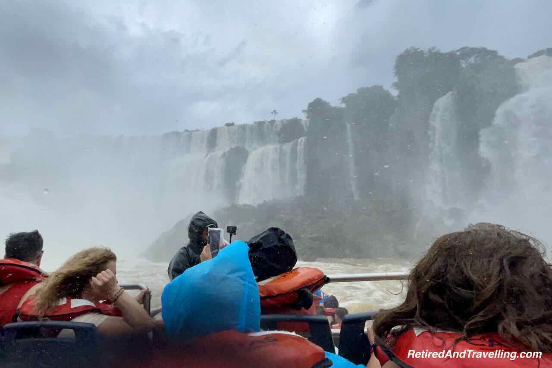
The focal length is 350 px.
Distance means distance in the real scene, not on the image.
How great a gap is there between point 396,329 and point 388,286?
353 inches

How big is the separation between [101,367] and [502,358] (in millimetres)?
754

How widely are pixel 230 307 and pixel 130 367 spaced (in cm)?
21

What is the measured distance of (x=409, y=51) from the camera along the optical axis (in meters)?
30.2

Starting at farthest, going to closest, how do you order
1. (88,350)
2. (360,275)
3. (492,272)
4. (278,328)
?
(360,275)
(278,328)
(492,272)
(88,350)

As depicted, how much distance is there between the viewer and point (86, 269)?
1.06 m

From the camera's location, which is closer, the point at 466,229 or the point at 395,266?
the point at 466,229

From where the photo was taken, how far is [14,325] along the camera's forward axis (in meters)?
0.82

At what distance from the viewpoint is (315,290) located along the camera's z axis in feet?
4.45

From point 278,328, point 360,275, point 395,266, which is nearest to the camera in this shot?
point 278,328

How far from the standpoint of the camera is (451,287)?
83cm

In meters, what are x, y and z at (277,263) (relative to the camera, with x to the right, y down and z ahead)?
(0.00, 0.33, 1.43)

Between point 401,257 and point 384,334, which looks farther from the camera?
point 401,257

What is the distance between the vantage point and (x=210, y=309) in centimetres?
56

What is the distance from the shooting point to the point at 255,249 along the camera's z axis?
1456 mm

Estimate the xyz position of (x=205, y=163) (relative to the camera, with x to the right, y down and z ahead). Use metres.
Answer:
(-6.25, -1.81, 30.55)

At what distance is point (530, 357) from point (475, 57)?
32024 mm

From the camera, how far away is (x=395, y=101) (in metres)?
30.9

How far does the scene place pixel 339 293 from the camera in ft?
24.1

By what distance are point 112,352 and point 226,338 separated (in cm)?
24

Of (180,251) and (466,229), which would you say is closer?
(466,229)

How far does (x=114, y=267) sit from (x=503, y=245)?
1.16 metres

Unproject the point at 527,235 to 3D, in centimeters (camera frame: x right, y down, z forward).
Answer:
(64, 13, 89)
